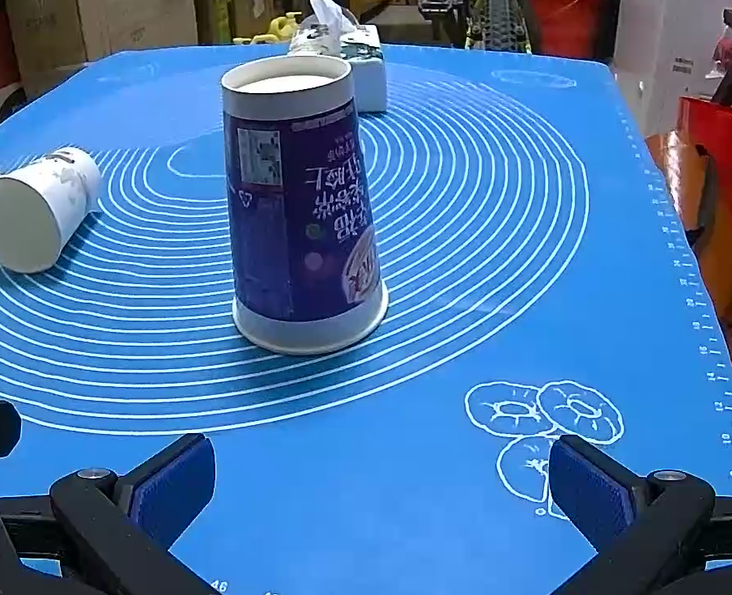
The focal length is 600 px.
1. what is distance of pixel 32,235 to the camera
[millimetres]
Approx. 335 millimetres.
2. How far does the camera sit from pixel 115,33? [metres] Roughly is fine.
Approx. 1.12 metres.
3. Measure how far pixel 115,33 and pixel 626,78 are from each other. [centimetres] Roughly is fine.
Approx. 150 centimetres.
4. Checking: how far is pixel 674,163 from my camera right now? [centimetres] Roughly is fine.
Approx. 69 centimetres.
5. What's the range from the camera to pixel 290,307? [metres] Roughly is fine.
Approx. 0.27 metres.
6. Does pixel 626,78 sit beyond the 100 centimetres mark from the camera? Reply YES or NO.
YES.
